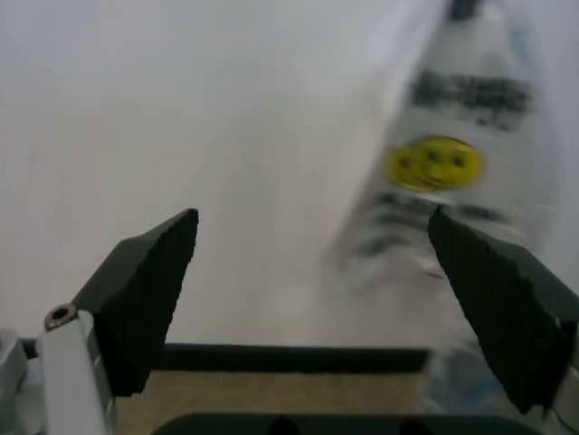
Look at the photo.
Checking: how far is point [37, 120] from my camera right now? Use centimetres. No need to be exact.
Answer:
about 41 centimetres
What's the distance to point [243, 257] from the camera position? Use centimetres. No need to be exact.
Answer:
about 51 centimetres
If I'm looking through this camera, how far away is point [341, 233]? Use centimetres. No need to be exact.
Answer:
about 51 centimetres
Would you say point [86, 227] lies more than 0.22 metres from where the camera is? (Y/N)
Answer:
Y
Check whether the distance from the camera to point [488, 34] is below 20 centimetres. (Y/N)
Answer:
N
